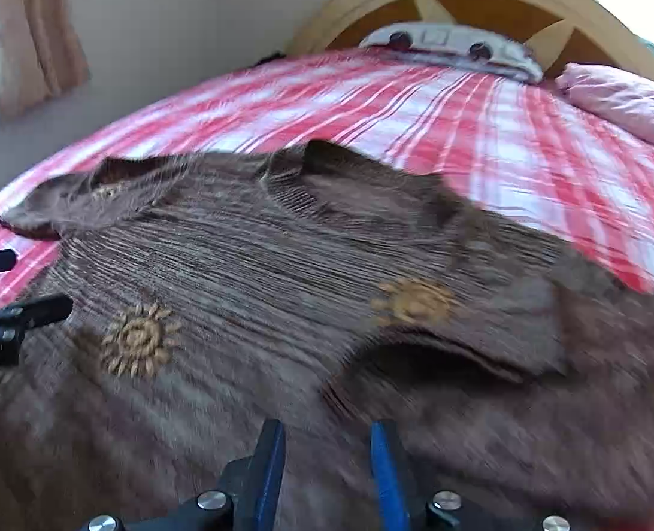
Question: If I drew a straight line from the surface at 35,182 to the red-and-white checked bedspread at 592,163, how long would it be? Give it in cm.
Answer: 85.6

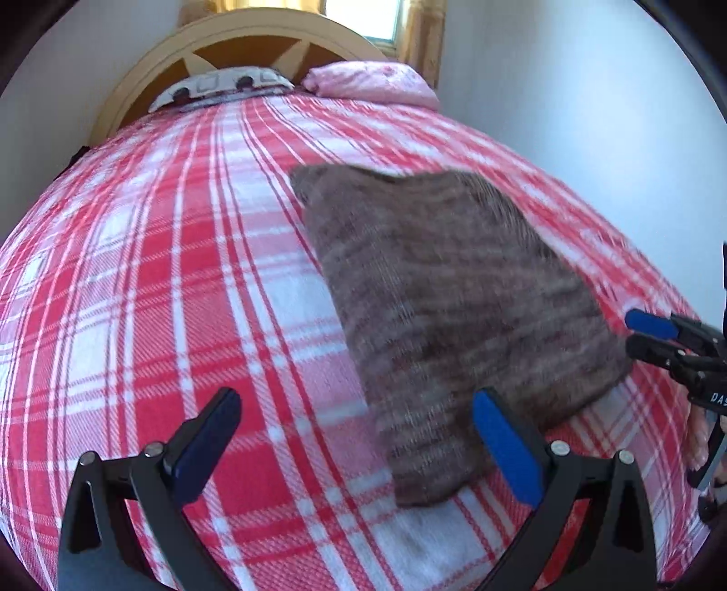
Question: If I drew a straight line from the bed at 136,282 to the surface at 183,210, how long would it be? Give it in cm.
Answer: 10.2

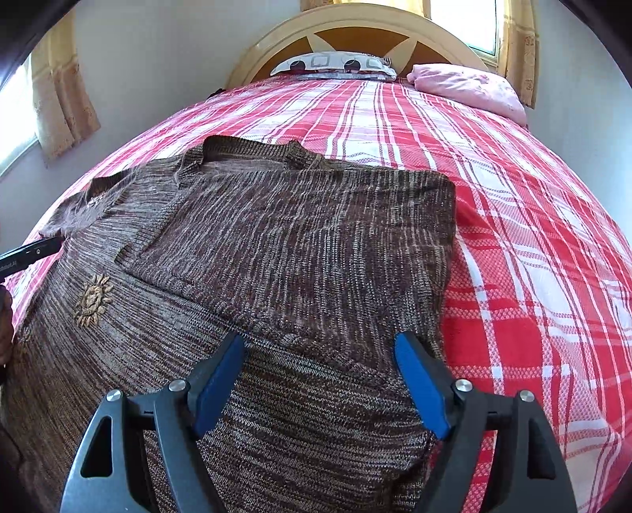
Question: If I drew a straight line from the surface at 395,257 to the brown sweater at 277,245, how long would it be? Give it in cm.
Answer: 7.0

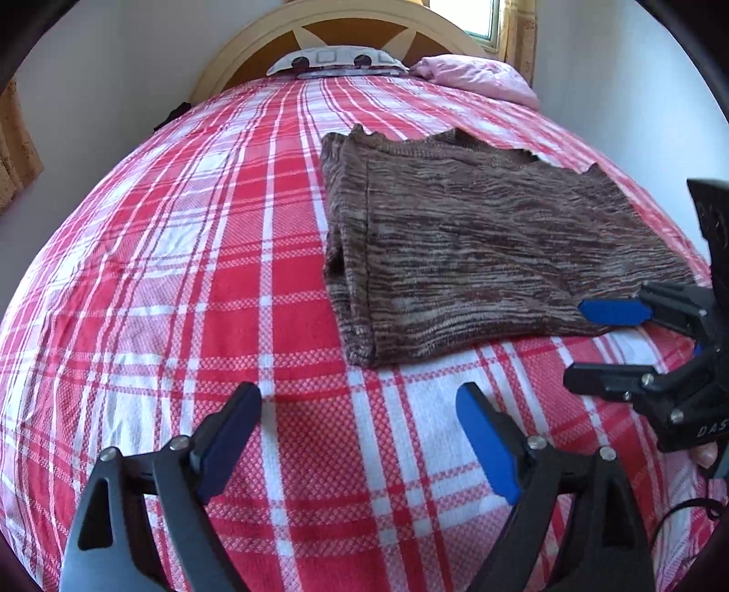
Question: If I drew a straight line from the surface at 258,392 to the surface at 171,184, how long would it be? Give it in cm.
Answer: 30.2

